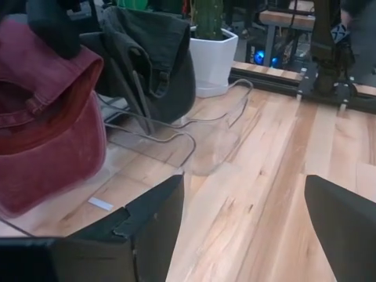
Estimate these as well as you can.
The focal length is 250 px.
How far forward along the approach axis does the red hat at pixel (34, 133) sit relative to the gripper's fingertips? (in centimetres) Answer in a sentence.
Ignoring sideways offset, the red hat at pixel (34, 133) is ahead of the fingertips along the approach axis by 20.5 centimetres.
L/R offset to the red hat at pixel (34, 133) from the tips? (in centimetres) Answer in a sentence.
Compared with the fingertips, the red hat at pixel (34, 133) sits off to the side by 25.0 centimetres left.
